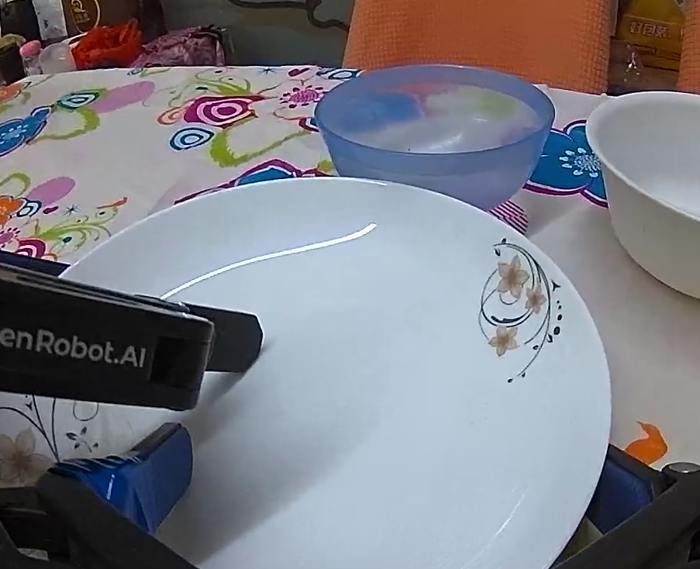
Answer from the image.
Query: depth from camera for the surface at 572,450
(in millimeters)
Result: 117 mm
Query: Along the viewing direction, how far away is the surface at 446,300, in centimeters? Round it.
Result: 17 cm
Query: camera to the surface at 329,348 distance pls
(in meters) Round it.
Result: 0.17 m
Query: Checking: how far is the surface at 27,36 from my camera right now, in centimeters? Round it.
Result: 165 cm
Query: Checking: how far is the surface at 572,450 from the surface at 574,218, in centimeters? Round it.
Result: 14 cm
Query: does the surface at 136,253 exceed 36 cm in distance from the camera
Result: nope
